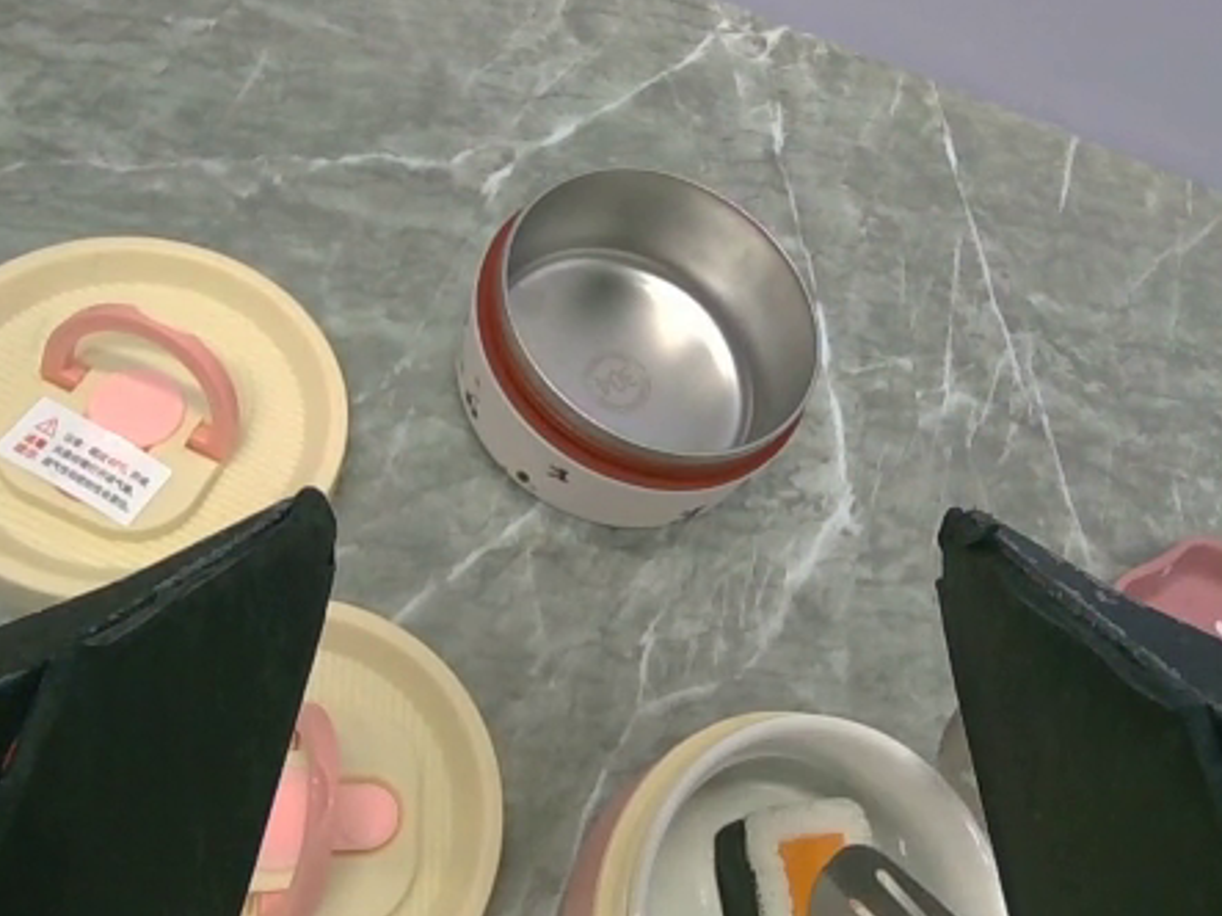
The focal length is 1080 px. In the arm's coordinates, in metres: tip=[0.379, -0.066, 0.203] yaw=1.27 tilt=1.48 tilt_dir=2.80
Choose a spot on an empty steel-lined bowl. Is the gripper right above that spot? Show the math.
Empty steel-lined bowl: at (646, 343)
Where the gripper would land: (396, 798)
Offset right in the picture: about 0.066 m
Offset up in the picture: about 0.168 m
Picture right, in the arm's axes = (cos(yaw), sin(yaw)) = (cos(1.27), sin(1.27)) = (0.296, 0.955)
Picture up, in the arm's axes = (-sin(yaw), cos(yaw)) = (-0.955, 0.296)
Move = offset right * picture right + offset up * picture up = 0.066 * (0.296, 0.955) + 0.168 * (-0.955, 0.296) = (-0.141, 0.113) m
Target = tip + move = (0.379, -0.066) + (-0.141, 0.113) = (0.238, 0.047) m
Length of the move = sqrt((-0.141)^2 + 0.113^2) = 0.181 m
Lined up (within 0.02 m)? 0.181 >= 0.02, so no
